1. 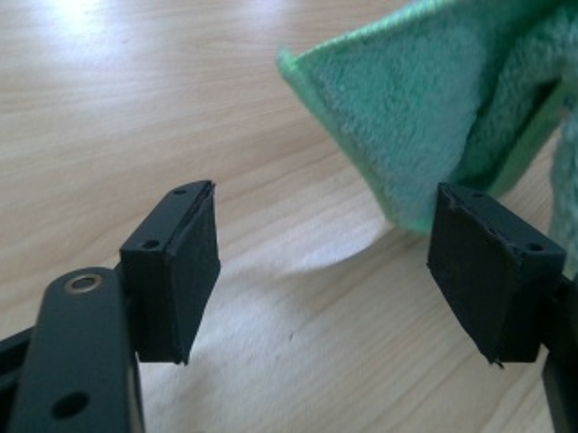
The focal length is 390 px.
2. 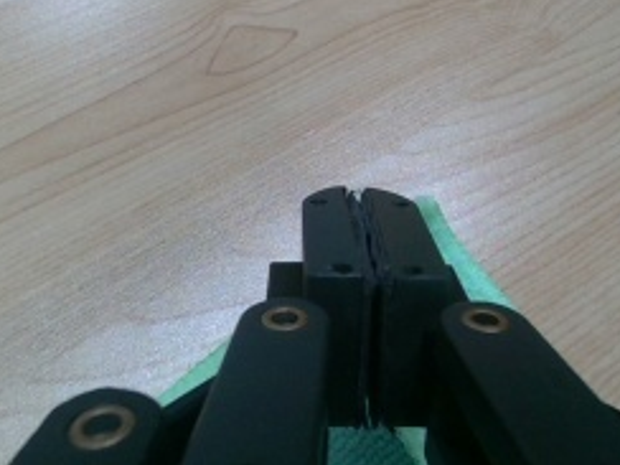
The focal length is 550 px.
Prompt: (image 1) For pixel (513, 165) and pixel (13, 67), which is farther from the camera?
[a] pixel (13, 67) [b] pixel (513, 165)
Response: [a] pixel (13, 67)

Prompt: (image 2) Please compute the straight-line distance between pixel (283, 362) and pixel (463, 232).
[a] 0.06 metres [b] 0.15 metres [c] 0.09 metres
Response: [c] 0.09 metres

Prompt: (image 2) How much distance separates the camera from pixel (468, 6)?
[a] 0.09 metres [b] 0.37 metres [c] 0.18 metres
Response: [c] 0.18 metres

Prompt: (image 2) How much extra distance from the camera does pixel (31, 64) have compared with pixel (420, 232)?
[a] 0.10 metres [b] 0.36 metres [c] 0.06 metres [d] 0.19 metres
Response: [c] 0.06 metres

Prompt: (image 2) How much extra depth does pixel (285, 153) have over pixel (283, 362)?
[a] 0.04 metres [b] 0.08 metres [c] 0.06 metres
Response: [b] 0.08 metres

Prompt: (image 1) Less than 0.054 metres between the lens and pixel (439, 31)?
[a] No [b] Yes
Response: [a] No

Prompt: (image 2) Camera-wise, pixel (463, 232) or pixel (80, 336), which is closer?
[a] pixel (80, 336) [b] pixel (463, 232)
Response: [a] pixel (80, 336)

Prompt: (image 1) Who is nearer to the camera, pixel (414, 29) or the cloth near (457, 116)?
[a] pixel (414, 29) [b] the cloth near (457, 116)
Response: [a] pixel (414, 29)

